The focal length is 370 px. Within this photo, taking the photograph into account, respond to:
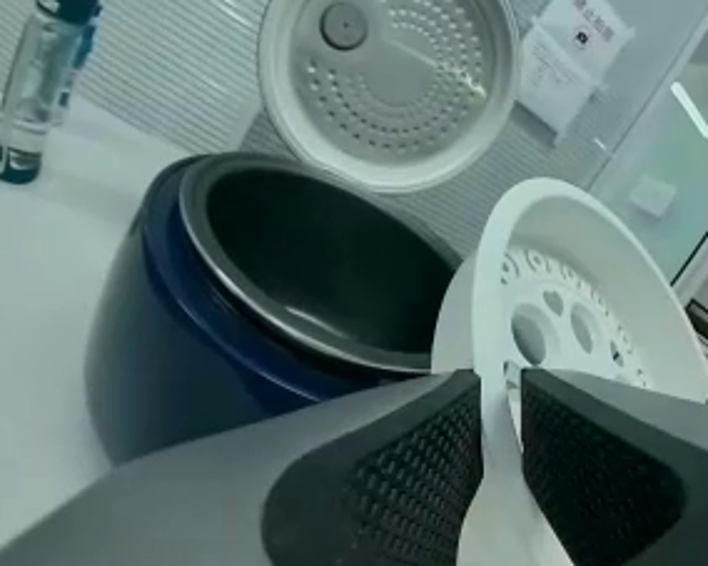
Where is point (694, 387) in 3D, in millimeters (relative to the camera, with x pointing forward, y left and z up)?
(177, -201, -82)

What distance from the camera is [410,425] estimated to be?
0.086 m

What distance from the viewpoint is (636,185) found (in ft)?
3.440

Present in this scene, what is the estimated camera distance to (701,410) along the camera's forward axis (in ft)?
0.203

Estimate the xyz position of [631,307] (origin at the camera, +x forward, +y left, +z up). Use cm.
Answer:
(19.3, -16.5, -2.4)

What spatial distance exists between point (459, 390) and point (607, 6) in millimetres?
1094

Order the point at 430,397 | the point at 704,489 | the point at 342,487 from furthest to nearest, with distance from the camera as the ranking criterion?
the point at 430,397 > the point at 342,487 > the point at 704,489

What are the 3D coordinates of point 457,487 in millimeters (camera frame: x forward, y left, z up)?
(108, -26, -61)

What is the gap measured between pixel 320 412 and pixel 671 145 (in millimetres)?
1473

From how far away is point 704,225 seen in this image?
1.212 meters

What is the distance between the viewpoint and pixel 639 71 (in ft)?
2.498

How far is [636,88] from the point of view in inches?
31.40

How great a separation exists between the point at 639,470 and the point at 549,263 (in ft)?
0.453

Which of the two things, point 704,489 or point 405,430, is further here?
point 405,430

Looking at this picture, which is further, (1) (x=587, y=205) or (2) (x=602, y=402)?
(1) (x=587, y=205)

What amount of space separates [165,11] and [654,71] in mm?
1322

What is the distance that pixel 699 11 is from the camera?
610mm

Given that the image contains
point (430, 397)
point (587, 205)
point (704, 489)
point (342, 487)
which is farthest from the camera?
point (587, 205)

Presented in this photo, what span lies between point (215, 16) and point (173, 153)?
13.72 inches

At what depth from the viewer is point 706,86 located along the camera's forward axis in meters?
0.783

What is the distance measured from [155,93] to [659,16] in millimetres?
1365

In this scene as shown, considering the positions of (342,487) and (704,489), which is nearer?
(704,489)

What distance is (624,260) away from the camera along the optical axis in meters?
0.183
